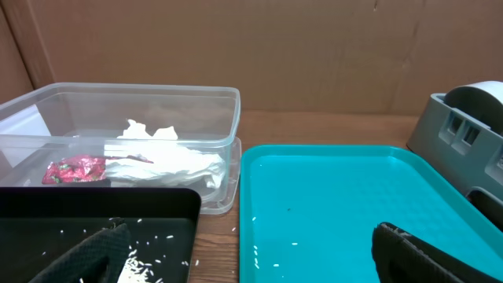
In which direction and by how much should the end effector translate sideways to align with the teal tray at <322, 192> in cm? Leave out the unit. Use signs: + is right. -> 10.0
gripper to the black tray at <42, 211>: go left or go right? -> left
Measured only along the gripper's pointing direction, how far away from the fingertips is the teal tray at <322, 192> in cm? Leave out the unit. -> 22.4
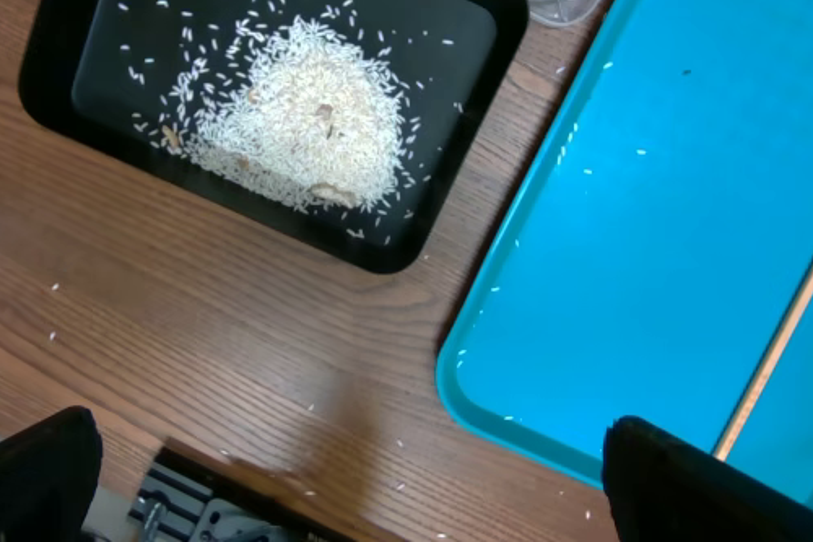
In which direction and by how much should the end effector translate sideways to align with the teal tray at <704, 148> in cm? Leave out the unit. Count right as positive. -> 22.2
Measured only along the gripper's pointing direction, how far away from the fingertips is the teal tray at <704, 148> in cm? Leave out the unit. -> 25.6
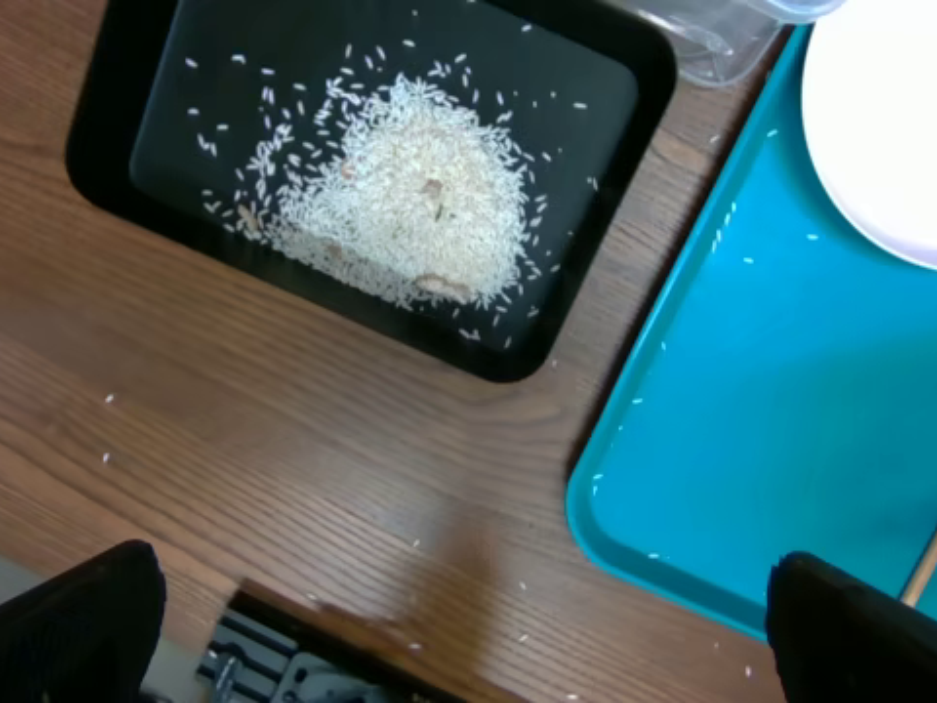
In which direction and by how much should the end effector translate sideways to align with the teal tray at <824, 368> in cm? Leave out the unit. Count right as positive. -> 19.7
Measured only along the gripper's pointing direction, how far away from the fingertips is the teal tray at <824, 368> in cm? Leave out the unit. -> 24.0
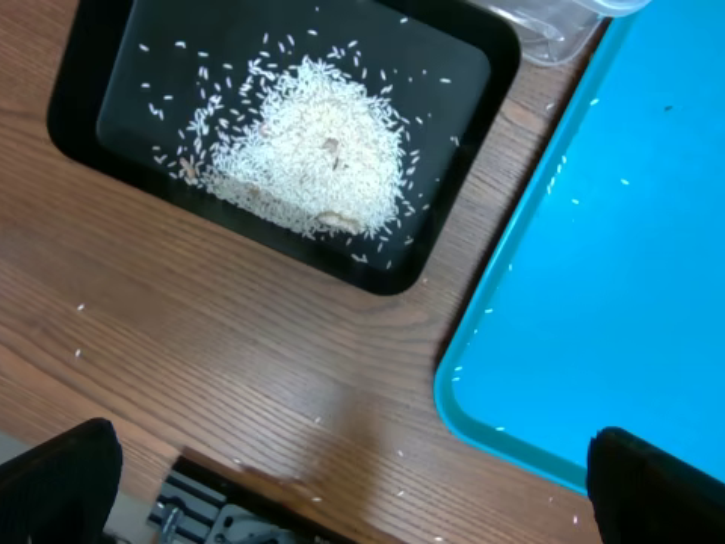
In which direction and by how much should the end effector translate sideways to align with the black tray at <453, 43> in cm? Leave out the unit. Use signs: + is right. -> 6.5
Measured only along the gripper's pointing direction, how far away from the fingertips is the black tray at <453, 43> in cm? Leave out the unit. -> 28.9
